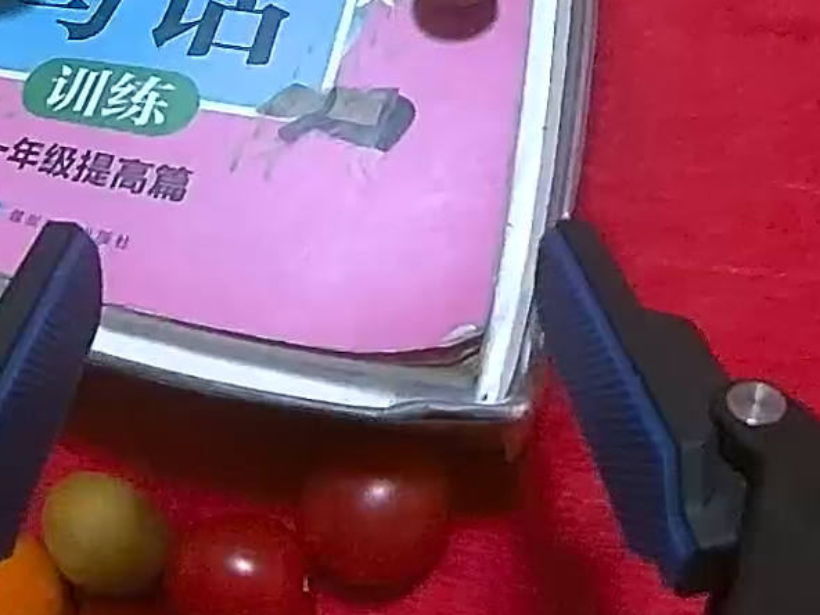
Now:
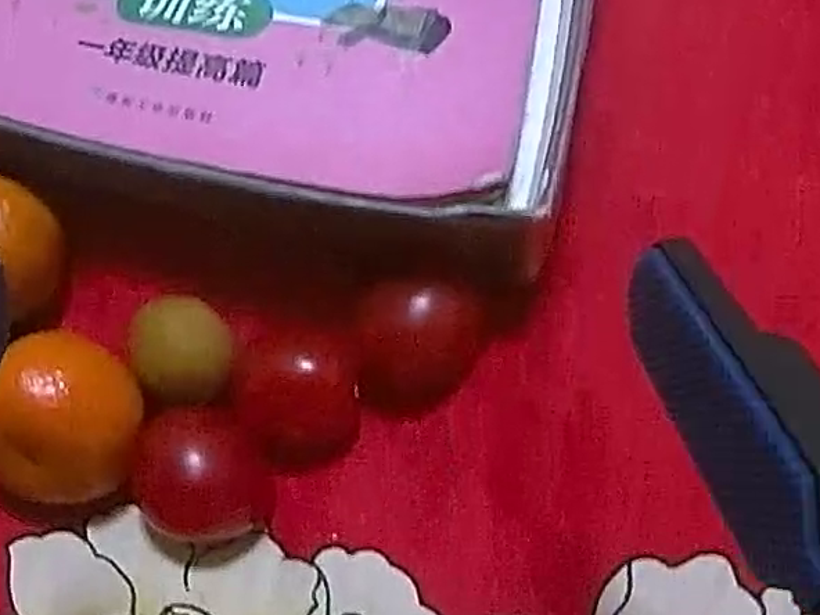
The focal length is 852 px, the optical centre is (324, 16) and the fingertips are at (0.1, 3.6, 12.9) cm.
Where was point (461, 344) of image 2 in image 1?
[429, 532]
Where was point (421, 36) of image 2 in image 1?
[380, 127]
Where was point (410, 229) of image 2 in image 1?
[364, 412]
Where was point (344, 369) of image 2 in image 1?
[290, 567]
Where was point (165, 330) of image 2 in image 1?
[83, 515]
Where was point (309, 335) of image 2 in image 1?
[248, 526]
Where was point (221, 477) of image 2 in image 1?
out of view
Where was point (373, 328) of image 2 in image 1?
[324, 518]
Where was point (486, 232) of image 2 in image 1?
[455, 421]
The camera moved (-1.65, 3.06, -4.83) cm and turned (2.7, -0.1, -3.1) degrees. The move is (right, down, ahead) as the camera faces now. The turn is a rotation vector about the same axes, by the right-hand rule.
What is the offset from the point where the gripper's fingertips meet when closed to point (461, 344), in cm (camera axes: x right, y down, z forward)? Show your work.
In image 1: (429, 532)
Lens distortion: too large to triangulate
Depth by eye ≈ 17.8 cm
Right of the camera ≈ 3.1 cm
Down from the camera ≈ 7.3 cm
Offset = (right, down, depth) - fingertips = (3.1, 7.3, 17.8) - (0.1, 3.6, 12.9) = (3.0, 3.7, 4.9) cm
Is that point where the fingertips would close? no
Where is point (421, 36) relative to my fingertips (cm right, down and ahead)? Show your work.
In image 1: (380, 127)
Lens distortion: small
Corrected for the turn = (380, 127) rotated by (-2.7, 0.1, 3.1) degrees = (375, 171)
Disparity in y = 171 - 36 = 135 px
Pixels from centre = 171 - 16 = 155 px
Depth = (focal length · move down - pixels from centre · move ahead) / disparity = (852 · 3.06 - 155 · (-4.83)) / 135 = (2607.12 - (-748.65)) / 135 = 3355.77 / 135 = 24.9 cm
Right of the camera = (x - centre x) · depth / focal length = (421 - 324) · 24.9 / 852 = 2.8 cm
Down from the camera = (y - centre y) · depth / focal length = (36 - 16) · 24.9 / 852 = 0.6 cm
Offset = (right, down, depth) - fingertips = (2.8, 0.6, 24.9) - (0.1, 3.6, 12.9) = (2.7, -3.0, 12.0) cm
Is that point where the fingertips would close? no
